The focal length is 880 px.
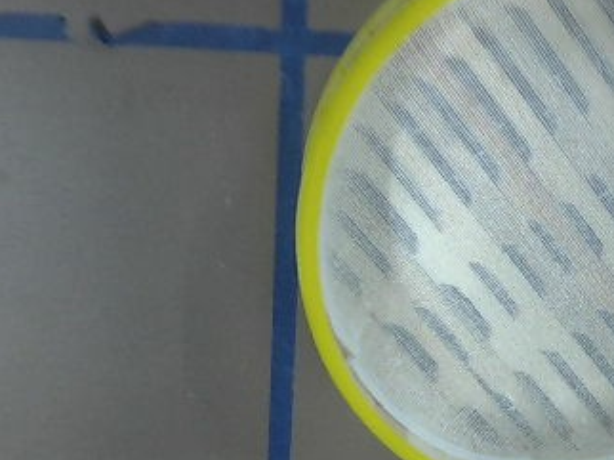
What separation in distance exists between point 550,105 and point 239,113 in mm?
122

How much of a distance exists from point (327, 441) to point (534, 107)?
0.180 metres

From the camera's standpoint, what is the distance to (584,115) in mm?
323

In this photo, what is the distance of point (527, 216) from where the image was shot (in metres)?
0.338

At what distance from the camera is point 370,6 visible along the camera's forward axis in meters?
0.339

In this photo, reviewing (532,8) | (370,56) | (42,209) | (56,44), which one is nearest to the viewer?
(370,56)

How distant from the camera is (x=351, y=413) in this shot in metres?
0.398

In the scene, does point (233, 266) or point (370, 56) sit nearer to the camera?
point (370, 56)

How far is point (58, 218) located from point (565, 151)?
0.204 m

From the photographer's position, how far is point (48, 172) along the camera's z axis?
14.41 inches

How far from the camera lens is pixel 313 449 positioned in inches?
15.94

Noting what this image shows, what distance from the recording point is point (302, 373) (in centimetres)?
39.3

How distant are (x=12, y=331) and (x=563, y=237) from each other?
231 mm

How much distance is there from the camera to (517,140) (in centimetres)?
32.7

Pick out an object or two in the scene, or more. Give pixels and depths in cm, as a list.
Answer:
- steamer [315, 226]: 30.1 cm

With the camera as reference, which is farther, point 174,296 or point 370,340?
point 174,296

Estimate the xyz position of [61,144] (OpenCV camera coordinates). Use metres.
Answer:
(-0.095, -0.034, 0.362)

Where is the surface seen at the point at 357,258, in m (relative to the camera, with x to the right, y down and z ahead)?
(0.020, 0.011, 0.346)
